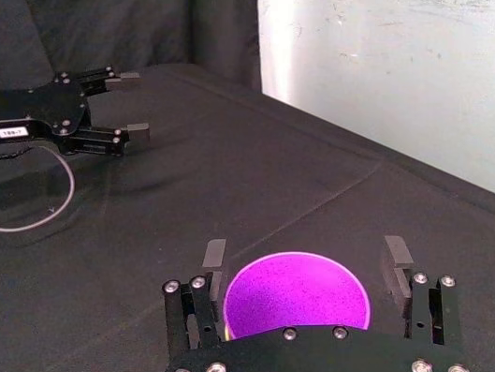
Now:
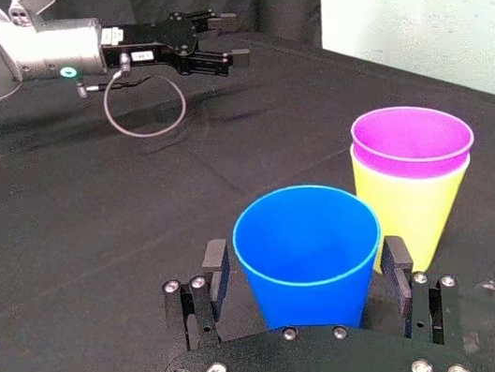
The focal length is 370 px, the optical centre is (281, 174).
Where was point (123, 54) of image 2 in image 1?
out of view
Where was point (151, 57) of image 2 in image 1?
[24, 133]
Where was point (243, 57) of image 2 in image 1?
[143, 133]
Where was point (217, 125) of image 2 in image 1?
[121, 199]
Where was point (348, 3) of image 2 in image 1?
[288, 33]
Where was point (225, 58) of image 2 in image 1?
[116, 137]
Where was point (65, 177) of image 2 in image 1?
out of view
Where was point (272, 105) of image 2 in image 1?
[190, 171]
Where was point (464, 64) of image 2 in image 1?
[402, 105]
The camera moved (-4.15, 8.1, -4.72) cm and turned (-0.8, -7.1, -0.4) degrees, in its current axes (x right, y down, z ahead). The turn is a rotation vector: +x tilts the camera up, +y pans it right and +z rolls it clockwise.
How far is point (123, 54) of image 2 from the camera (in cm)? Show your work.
In image 1: out of view, so can't triangulate
Depth ≈ 37.2 cm
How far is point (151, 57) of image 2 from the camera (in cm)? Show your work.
In image 1: (24, 133)
Lens distortion: small
With the camera's turn undone = (24, 133) rotated by (0.8, 7.1, 0.4) degrees = (87, 129)
Disparity in y = 129 - 57 = 72 px
Pixels from centre = 129 - 174 = -45 px
Depth = (focal length × move down - pixels from centre × move ahead) / disparity = (370 × 8.1 - (-45) × (-4.72)) / 72 = (2997 - 212.4) / 72 = 2784.6 / 72 = 38.7 cm
